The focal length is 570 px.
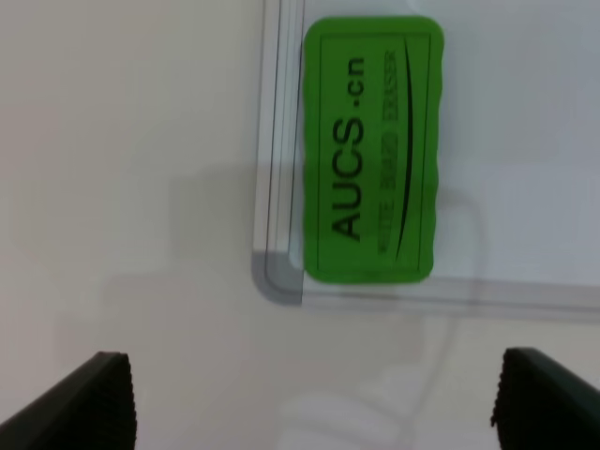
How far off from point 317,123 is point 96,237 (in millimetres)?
131

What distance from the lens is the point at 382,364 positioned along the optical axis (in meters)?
0.307

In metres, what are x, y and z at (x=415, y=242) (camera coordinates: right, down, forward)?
(0.054, 0.009, 0.263)

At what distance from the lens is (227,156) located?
28.6cm

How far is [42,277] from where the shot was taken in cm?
30.2

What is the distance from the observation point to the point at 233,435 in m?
0.319

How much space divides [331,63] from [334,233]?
7.7 centimetres

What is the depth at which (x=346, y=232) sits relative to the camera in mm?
266

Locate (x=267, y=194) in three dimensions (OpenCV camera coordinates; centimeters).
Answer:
(-1.6, -1.4, 28.6)

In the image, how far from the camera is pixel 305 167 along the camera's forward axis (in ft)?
0.863

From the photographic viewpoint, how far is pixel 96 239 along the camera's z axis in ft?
0.975

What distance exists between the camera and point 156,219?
0.294 meters

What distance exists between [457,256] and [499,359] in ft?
0.204

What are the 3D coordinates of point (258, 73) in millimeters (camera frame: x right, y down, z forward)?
(-20, -72, 278)

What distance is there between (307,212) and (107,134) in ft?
0.357

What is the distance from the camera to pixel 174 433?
32.0 centimetres

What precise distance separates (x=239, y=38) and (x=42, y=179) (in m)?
0.122

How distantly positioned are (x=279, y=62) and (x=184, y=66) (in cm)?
4.7
